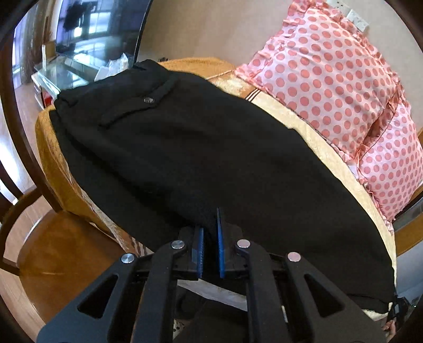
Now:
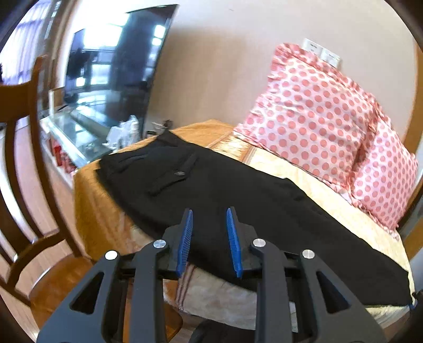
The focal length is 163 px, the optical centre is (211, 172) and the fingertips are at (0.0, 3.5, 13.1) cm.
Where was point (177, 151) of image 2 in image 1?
[151, 78]
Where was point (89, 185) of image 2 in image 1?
[44, 130]
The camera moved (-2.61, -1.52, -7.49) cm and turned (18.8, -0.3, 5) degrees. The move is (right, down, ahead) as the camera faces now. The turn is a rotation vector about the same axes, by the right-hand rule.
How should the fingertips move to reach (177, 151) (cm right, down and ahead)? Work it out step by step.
Match in image 1: (151, 78)
Lens distortion: too large to triangulate
Depth: about 29.8 cm
Right of the camera = (x - centre x) * depth / focal length = (177 - 211) * 29.8 / 163 = -6.2 cm
Down from the camera = (y - centre y) * depth / focal length = (151 - 172) * 29.8 / 163 = -3.8 cm
Offset = (right, down, depth) - fingertips = (-6.2, -3.8, 29.8) - (0.0, 3.5, 13.1) = (-6.2, -7.3, 16.7) cm
Would closing now pinch that exact spot? no
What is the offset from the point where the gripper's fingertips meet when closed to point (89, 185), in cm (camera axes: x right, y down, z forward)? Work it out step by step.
Match in image 1: (44, 130)
Lens distortion: too large to triangulate
Depth: about 20.1 cm
Right of the camera: about -18.9 cm
Down from the camera: about 2.1 cm
Offset = (right, down, depth) - fingertips = (-18.9, 2.1, 20.1) - (0.0, 3.5, 13.1) = (-18.9, -1.4, 7.0) cm
Would closing now pinch that exact spot? no
